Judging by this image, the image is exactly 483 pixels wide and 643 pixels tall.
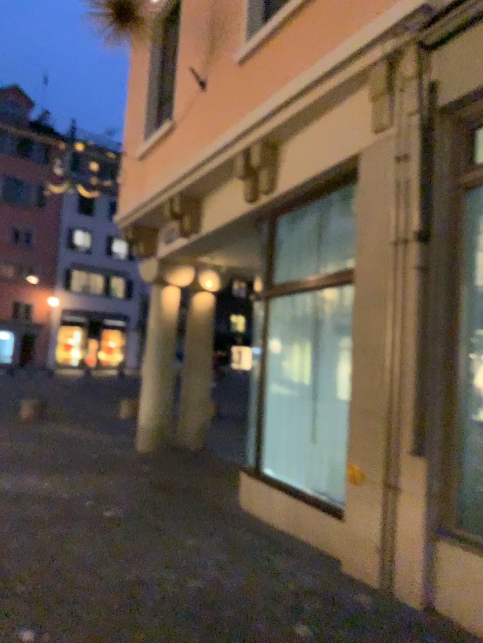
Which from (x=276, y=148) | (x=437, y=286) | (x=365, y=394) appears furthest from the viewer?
(x=276, y=148)

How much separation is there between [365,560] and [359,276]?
1.80 m

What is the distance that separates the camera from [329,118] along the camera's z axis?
13.9ft

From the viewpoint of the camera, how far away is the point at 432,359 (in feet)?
10.3

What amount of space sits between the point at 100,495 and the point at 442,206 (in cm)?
382

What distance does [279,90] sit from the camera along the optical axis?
4484 millimetres

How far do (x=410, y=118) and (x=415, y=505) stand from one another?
7.58ft

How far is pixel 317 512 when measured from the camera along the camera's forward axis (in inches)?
158

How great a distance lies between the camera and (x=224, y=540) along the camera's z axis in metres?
4.05

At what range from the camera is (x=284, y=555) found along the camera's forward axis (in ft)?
12.5

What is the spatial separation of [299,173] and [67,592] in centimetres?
347

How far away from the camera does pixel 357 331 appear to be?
11.9 feet

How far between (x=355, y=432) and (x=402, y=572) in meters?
0.86

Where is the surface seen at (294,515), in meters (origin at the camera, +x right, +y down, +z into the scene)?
(0.42, 1.58, 4.28)

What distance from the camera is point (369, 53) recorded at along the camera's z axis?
3.65 meters

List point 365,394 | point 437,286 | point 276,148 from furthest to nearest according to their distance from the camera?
point 276,148, point 365,394, point 437,286

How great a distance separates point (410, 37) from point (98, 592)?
147 inches

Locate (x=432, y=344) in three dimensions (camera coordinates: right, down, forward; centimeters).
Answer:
(111, 17, 314)

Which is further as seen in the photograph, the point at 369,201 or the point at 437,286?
the point at 369,201

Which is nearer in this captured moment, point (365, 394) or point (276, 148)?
point (365, 394)

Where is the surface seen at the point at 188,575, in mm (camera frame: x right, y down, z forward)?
(-317, 1595, 3326)

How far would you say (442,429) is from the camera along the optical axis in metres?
3.17
